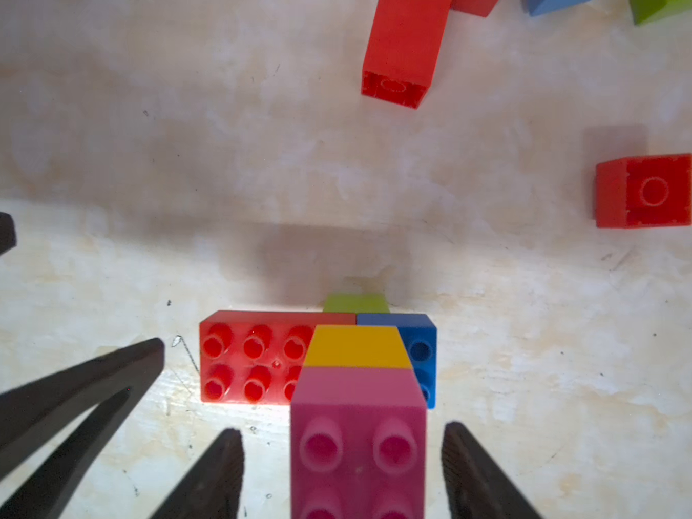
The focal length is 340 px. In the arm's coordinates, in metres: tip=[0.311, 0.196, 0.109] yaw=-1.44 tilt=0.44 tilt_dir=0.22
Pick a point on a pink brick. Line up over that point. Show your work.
Pink brick: at (357, 466)
Spot straight below the gripper: (344, 446)
Gap right in the image ≈ 0.004 m
Gap up in the image ≈ 0.007 m (measured in the arm's xy plane; from this camera angle, the point appears below the landing spot)
Image right, in the arm's axes = (cos(yaw), sin(yaw)) = (cos(-1.44), sin(-1.44)) = (0.130, -0.991)
Image up, in the arm's axes = (-sin(yaw), cos(yaw)) = (0.991, 0.130)
Move = gap right × image right + gap up × image up = 0.004 × (0.130, -0.991) + 0.007 × (0.991, 0.130) = (0.007, -0.003) m
New position = tip + move = (0.311, 0.196) + (0.007, -0.003) = (0.318, 0.193) m
Length of the move = √(0.007² + (-0.003)²) = 0.008 m
Lined up before the move (within 0.02 m)? 0.008 < 0.02, so yes
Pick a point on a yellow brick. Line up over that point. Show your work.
Yellow brick: at (355, 347)
Spot straight below the gripper: (344, 446)
Gap right in the image ≈ 0.003 m
Gap up in the image ≈ 0.021 m
Image right, in the arm's axes = (cos(yaw), sin(yaw)) = (cos(-1.44), sin(-1.44)) = (0.130, -0.991)
Image up, in the arm's axes = (-sin(yaw), cos(yaw)) = (0.991, 0.130)
Move = gap right × image right + gap up × image up = 0.003 × (0.130, -0.991) + 0.021 × (0.991, 0.130) = (0.021, 0.000) m
New position = tip + move = (0.311, 0.196) + (0.021, 0.000) = (0.332, 0.196) m
Length of the move = √(0.021² + 0.000²) = 0.021 m
Lined up before the move (within 0.02 m)? 0.021 ≥ 0.02, so no
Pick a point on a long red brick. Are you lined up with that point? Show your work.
Long red brick: at (251, 360)
Spot straight below the gripper: (344, 446)
Gap right in the image ≈ -0.039 m
Gap up in the image ≈ 0.008 m
Image right, in the arm's axes = (cos(yaw), sin(yaw)) = (cos(-1.44), sin(-1.44)) = (0.130, -0.991)
Image up, in the arm's axes = (-sin(yaw), cos(yaw)) = (0.991, 0.130)
Move = gap right × image right + gap up × image up = -0.039 × (0.130, -0.991) + 0.008 × (0.991, 0.130) = (0.003, 0.040) m
New position = tip + move = (0.311, 0.196) + (0.003, 0.040) = (0.314, 0.236) m
Length of the move = √(0.003² + 0.040²) = 0.040 m
Lined up (within 0.02 m)? 0.040 ≥ 0.02, so no
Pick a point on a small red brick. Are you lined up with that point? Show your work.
Small red brick: at (643, 190)
Spot straight below the gripper: (344, 446)
Gap right in the image ≈ 0.140 m
Gap up in the image ≈ 0.076 m
Image right, in the arm's axes = (cos(yaw), sin(yaw)) = (cos(-1.44), sin(-1.44)) = (0.130, -0.991)
Image up, in the arm's axes = (-sin(yaw), cos(yaw)) = (0.991, 0.130)
Move = gap right × image right + gap up × image up = 0.140 × (0.130, -0.991) + 0.076 × (0.991, 0.130) = (0.094, -0.129) m
New position = tip + move = (0.311, 0.196) + (0.094, -0.129) = (0.405, 0.067) m
Length of the move = √(0.094² + (-0.129)²) = 0.160 m
Lined up (within 0.02 m)? 0.160 ≥ 0.02, so no
